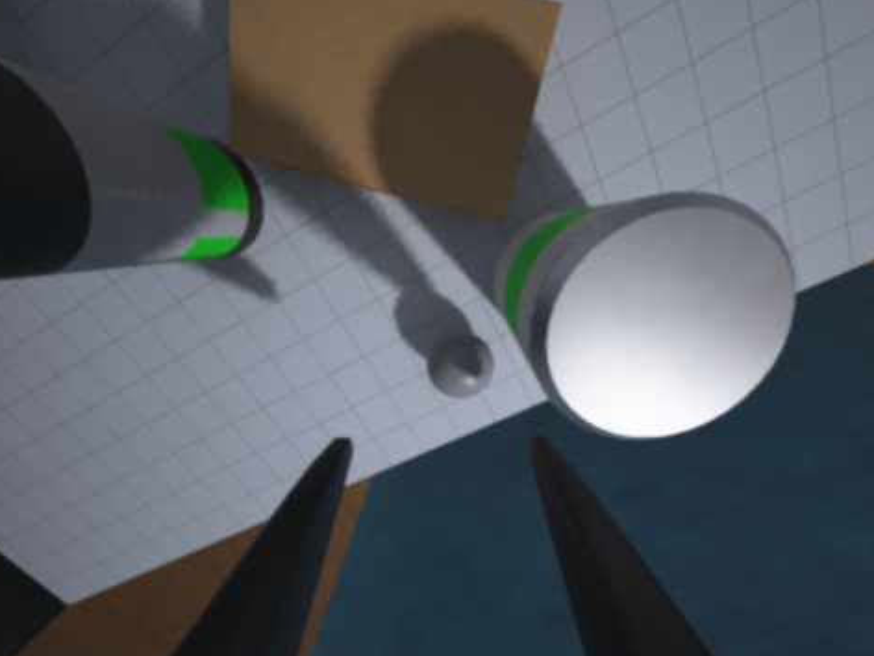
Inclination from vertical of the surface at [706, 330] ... 90°
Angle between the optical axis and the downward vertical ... 16°
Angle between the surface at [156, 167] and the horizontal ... 90°
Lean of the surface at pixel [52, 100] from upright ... 0°
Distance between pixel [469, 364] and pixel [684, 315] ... 0.10 metres
